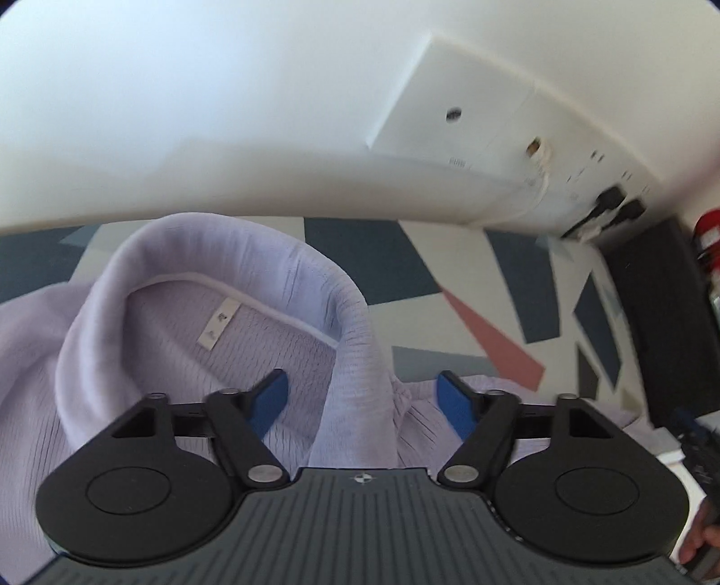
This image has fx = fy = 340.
- please estimate depth for pixel 616,325
No need to be exact. Write numbers in words.
- three hundred seventy-five millimetres
- How far from the camera would you say pixel 517,408 is? No need to be exact. Write numbers in words.
- eighty-eight millimetres
- Estimate the real-world distance between pixel 517,408 and pixel 393,113. No need to be exact. Write numbers in words.
- one hundred eighty-one millimetres
- how far away is pixel 343,8 from the camera in this shot
No need to be exact. Write numbers in words.
- one hundred twenty-two millimetres
- Depth of pixel 393,113 from the viewer? No need to be exact. Write numbers in words.
- one hundred eighty-eight millimetres
- Estimate the distance from the camera to pixel 460,112. No need to be exact. Write numbers in words.
- one hundred ninety-five millimetres
